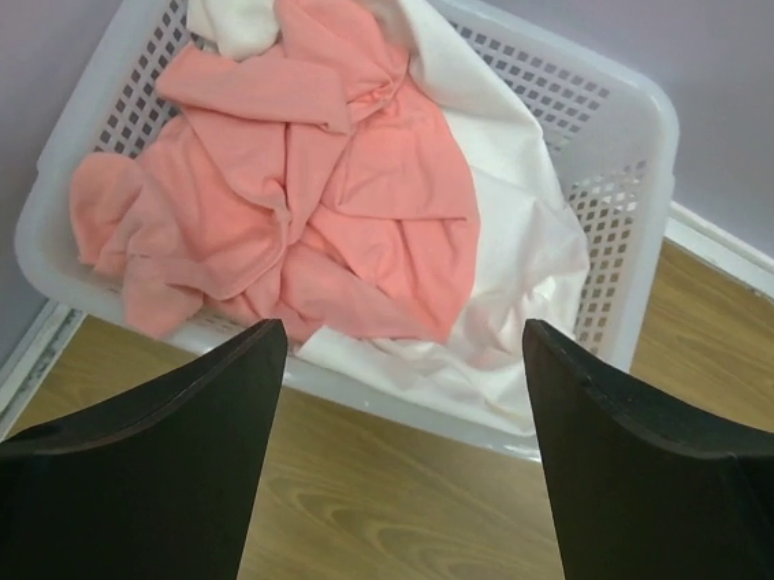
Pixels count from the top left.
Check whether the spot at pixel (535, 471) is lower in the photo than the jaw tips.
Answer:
yes
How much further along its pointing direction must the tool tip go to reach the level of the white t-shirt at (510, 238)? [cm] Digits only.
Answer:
19.2
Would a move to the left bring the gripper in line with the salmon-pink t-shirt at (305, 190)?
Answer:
yes
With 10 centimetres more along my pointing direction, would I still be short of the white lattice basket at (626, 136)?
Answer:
yes
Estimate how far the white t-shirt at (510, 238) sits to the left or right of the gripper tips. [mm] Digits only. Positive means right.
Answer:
71
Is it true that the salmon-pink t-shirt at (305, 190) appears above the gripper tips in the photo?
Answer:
yes
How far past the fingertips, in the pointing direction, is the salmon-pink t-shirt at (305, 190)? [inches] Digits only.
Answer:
7.0
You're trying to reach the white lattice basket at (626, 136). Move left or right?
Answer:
right
